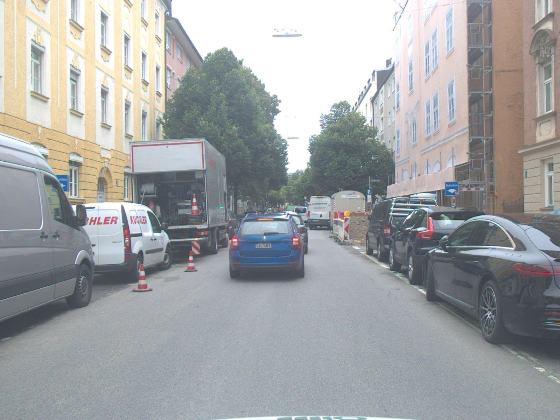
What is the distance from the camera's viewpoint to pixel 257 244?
1236cm

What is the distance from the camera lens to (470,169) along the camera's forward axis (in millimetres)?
26031

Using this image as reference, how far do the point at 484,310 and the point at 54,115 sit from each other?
2067 centimetres

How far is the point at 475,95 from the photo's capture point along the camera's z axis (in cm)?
2675

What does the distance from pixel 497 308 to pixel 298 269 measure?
19.6 ft

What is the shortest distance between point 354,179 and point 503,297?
4628cm

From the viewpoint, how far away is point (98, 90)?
28.7 meters

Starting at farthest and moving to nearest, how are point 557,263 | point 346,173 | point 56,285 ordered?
1. point 346,173
2. point 56,285
3. point 557,263

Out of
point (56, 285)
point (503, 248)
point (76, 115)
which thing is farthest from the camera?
point (76, 115)

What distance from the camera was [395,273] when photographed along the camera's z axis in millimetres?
14022

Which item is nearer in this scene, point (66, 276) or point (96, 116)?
point (66, 276)

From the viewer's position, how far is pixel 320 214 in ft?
152

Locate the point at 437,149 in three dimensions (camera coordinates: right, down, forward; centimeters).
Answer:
(903, -327, 3214)

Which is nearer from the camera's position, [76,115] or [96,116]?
[76,115]

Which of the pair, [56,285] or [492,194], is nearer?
[56,285]

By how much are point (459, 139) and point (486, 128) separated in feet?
4.73

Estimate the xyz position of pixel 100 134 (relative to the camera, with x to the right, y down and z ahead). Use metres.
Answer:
(-9.07, -3.65, 28.81)

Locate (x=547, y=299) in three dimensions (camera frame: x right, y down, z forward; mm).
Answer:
(2820, 892, 5890)

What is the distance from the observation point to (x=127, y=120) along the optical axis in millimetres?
34165

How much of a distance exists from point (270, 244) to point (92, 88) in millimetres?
18869

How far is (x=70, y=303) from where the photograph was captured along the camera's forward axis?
395 inches

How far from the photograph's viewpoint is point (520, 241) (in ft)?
21.8

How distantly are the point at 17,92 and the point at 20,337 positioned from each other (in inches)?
608
